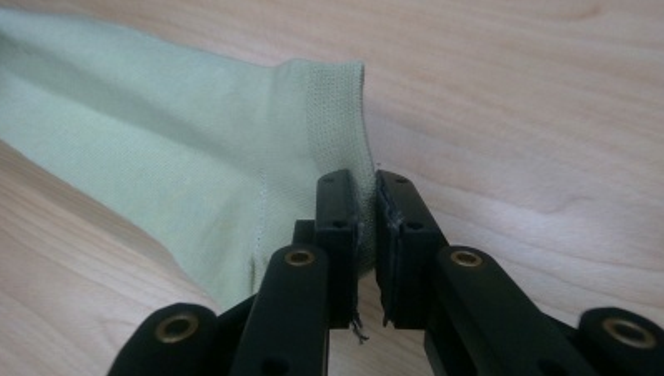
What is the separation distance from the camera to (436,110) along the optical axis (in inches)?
6.51

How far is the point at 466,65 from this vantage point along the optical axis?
0.564ft

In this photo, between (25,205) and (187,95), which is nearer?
(187,95)

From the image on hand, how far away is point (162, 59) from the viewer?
5.02 inches

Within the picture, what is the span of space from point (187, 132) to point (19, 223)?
0.340 feet

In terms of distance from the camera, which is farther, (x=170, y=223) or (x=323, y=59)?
(x=323, y=59)

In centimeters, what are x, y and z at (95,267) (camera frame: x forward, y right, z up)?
(15.3, -10.2, -3.4)

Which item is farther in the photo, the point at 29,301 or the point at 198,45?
the point at 198,45

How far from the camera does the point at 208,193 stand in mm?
131

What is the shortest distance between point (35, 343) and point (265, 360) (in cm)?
15.2

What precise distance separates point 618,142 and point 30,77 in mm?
251

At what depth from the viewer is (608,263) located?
0.139m

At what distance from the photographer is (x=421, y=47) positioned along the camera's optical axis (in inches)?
6.97

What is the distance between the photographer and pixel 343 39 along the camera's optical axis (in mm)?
182

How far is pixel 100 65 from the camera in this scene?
0.124 m

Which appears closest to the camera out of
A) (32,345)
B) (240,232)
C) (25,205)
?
(240,232)

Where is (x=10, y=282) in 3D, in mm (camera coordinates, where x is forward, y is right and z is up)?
(154, -140, -41)

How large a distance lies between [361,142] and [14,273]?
16.4cm

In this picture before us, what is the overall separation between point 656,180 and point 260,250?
0.523 ft

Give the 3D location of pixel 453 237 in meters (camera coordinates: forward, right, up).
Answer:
(0.146, 0.049, -0.020)

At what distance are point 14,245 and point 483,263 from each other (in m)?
0.195

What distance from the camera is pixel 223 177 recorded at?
0.433 ft

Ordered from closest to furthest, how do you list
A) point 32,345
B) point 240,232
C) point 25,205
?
point 240,232 → point 32,345 → point 25,205
